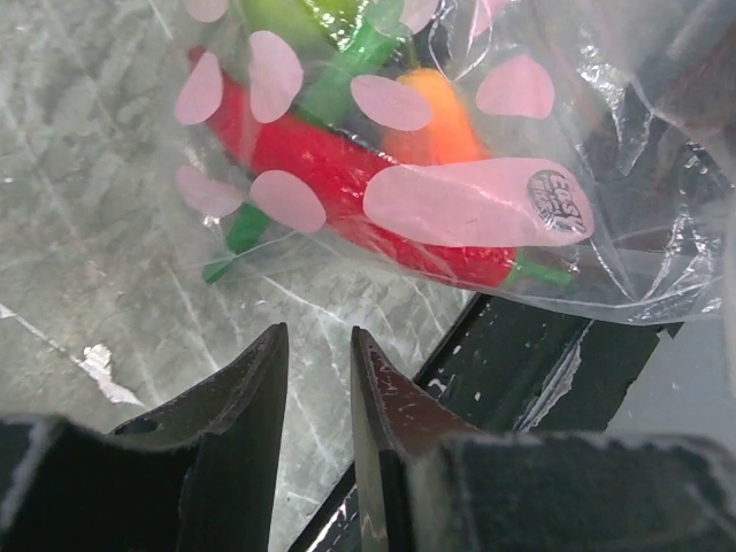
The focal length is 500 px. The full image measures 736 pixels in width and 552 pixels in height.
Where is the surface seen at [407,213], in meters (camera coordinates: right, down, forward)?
(0.011, -0.018, 0.146)

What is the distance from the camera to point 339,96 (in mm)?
148

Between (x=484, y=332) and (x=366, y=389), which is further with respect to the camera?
(x=484, y=332)

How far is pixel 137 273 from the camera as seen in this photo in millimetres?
217

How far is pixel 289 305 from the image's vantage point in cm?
24.2

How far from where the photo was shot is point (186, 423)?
75 mm

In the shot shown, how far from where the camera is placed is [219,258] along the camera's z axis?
22.9cm

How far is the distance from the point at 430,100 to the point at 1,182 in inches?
7.02

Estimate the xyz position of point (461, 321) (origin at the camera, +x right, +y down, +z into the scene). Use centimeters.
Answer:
(5.1, 2.5, 27.7)

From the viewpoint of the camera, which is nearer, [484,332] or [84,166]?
[84,166]

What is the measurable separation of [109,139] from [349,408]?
17.0cm

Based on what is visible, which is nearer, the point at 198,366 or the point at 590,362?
the point at 198,366

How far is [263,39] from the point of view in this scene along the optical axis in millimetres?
147

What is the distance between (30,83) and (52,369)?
4.81 inches

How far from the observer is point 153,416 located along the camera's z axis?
0.078m

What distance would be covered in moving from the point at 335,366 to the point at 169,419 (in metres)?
0.176

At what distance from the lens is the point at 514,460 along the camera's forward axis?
0.033 meters
